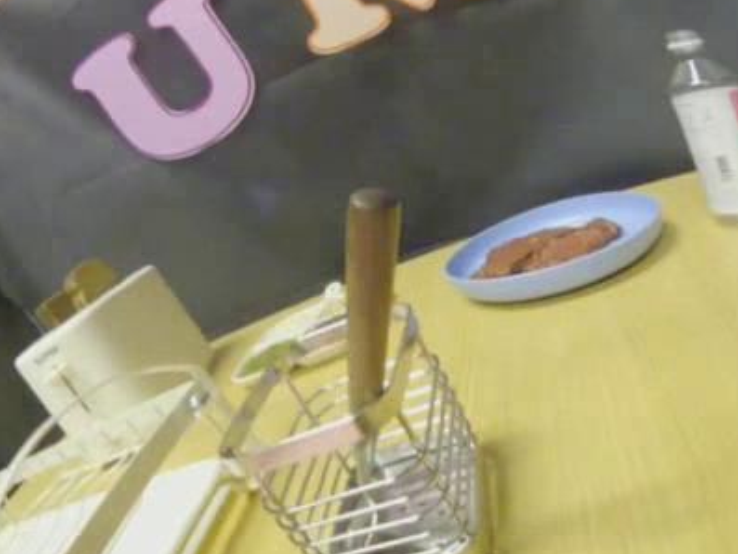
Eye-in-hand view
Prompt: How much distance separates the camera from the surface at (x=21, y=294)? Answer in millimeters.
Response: 1025

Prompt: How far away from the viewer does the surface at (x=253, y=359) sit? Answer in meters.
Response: 0.628

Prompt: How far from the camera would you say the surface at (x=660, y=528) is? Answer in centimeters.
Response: 20.1

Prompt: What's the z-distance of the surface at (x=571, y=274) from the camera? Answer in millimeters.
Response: 424

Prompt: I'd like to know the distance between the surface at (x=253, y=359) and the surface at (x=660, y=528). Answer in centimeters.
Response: 48.9

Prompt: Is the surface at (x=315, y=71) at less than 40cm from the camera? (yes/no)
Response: No.

